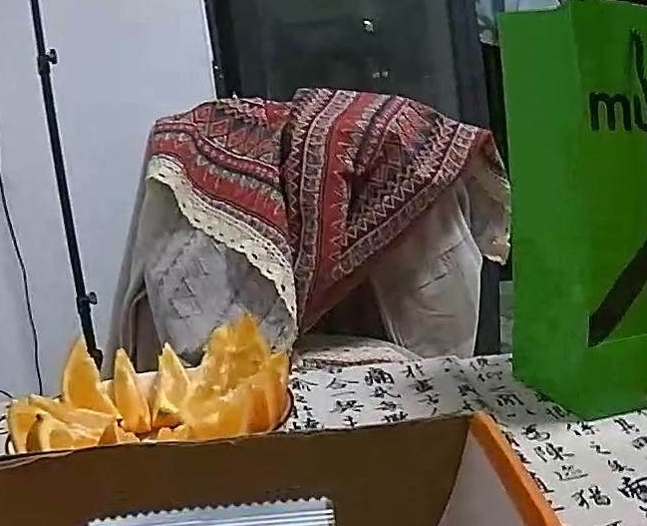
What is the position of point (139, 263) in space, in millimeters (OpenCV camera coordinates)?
(-290, -3, 1156)

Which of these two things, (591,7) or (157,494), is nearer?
(157,494)

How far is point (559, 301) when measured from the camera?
1.567 feet

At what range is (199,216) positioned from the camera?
1.077 m

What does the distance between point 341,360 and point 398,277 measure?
0.164 m

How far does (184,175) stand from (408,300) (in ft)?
1.288

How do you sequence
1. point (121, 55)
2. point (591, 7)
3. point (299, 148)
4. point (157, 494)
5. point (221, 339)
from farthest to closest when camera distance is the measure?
point (121, 55), point (299, 148), point (221, 339), point (591, 7), point (157, 494)

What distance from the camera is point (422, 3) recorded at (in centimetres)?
193.0

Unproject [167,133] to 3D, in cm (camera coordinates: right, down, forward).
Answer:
(-23.8, -21.1, 115.2)

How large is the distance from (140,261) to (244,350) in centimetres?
72.1

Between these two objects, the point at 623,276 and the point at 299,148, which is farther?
the point at 299,148

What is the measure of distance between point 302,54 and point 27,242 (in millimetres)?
854

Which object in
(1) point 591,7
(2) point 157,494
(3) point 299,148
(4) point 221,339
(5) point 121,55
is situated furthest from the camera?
(5) point 121,55

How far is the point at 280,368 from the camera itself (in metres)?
0.443

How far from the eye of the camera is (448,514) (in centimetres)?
31.0

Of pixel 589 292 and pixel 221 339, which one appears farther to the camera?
pixel 221 339

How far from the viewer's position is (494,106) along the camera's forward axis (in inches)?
77.30

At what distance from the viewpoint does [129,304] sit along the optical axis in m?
1.163

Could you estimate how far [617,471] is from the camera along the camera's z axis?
389mm

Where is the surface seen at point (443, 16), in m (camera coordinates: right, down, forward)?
(0.329, -0.670, 1.905)

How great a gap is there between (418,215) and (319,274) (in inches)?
6.96

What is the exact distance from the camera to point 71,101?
1617 mm

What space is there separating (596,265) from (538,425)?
0.109 m
